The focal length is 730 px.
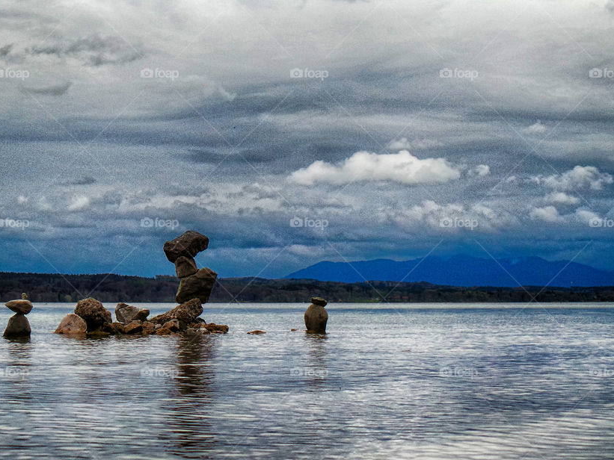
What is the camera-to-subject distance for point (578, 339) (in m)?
59.0

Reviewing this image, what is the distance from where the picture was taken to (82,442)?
14503 millimetres

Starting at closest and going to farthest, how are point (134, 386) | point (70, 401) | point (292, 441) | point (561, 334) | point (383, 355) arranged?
point (292, 441) → point (70, 401) → point (134, 386) → point (383, 355) → point (561, 334)

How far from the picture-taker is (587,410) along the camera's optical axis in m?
19.5

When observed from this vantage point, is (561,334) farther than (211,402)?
Yes

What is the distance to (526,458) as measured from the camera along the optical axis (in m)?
13.5

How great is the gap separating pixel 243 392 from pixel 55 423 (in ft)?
24.3

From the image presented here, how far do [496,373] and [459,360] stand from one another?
707cm

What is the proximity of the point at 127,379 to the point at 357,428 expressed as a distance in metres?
12.0

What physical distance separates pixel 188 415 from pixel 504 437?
24.8 feet

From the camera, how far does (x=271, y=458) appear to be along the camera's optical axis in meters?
13.2

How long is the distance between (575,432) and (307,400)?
7.82 metres

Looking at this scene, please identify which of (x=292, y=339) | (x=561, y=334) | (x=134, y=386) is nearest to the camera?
(x=134, y=386)

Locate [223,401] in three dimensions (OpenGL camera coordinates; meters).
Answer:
(-2.38, -4.93, -20.81)

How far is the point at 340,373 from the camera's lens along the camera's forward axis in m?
29.6

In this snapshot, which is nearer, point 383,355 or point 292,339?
point 383,355

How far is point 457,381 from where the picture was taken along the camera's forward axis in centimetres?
2647

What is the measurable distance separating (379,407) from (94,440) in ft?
27.0

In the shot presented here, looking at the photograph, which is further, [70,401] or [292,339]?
[292,339]

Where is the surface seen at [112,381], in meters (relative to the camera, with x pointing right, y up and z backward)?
(-6.76, -5.29, -25.12)

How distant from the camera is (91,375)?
27.1m

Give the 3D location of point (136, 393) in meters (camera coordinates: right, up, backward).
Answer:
(-5.19, -5.00, -22.04)

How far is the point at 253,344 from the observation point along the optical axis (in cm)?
4979
